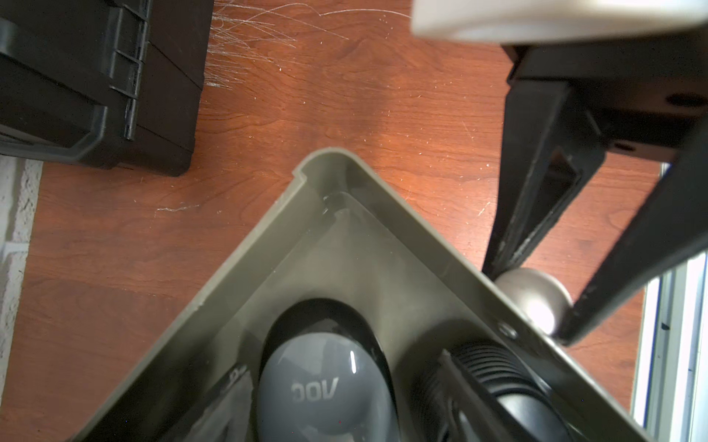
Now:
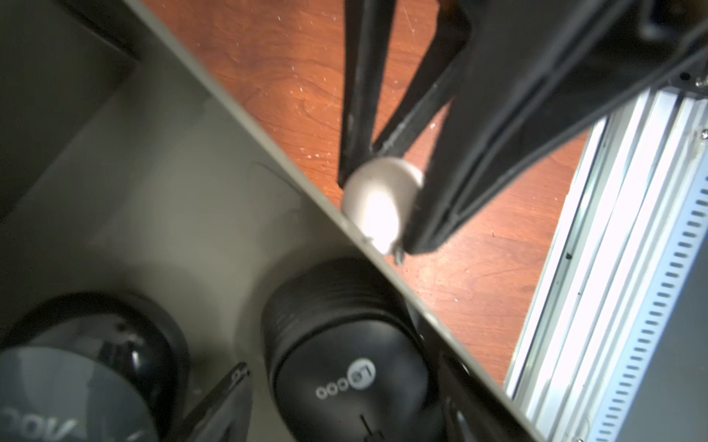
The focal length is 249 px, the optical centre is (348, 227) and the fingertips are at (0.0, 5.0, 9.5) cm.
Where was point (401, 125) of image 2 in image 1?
[526, 240]
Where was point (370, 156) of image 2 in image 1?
[509, 265]
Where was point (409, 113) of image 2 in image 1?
[533, 231]
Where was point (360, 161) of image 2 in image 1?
[503, 269]
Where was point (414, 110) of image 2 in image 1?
[536, 229]
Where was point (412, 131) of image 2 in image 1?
[534, 243]
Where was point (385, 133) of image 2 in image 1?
[516, 246]
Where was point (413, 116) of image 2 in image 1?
[535, 233]
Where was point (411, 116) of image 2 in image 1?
[534, 233]
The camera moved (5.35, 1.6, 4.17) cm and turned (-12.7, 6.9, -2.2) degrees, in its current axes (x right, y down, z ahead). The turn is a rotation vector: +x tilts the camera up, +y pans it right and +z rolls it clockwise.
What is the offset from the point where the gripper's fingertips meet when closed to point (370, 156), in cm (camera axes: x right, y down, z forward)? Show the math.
Match in image 1: (509, 265)
Lens distortion: small
With the camera's turn undone = (509, 265) rotated by (12.7, -6.9, 2.2) degrees = (467, 214)
Parallax in x = 467 - 370 = 97 px
Pixels from centre = 467 - 348 = 119 px
Depth = (focal length × move right - pixels from centre × move ahead) / parallax = (249 × 5.35 - 119 × 4.17) / 97 = (1332.15 - 496.23) / 97 = 835.92 / 97 = 8.6 cm
Right of the camera ≈ 0.8 cm
Down from the camera ≈ -2.3 cm
Offset = (right, down, depth) - fingertips = (0.8, -2.3, 8.6) - (0.0, 5.0, 9.5) = (0.8, -7.3, -0.9) cm
Is that point where the fingertips would close? no
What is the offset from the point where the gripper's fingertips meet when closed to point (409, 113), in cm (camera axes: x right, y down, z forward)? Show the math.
Match in image 1: (533, 231)
Lens distortion: small
With the camera's turn undone = (533, 231) rotated by (12.7, -6.9, 2.2) degrees = (493, 183)
Parallax in x = 493 - 409 = 84 px
Pixels from centre = 493 - 348 = 145 px
Depth = (focal length × move right - pixels from centre × move ahead) / parallax = (249 × 5.35 - 145 × 4.17) / 84 = (1332.15 - 604.65) / 84 = 727.5 / 84 = 8.7 cm
Right of the camera ≈ 2.1 cm
Down from the camera ≈ -3.7 cm
Offset = (right, down, depth) - fingertips = (2.1, -3.7, 8.7) - (0.0, 5.0, 9.5) = (2.1, -8.7, -0.8) cm
Is that point where the fingertips would close? no
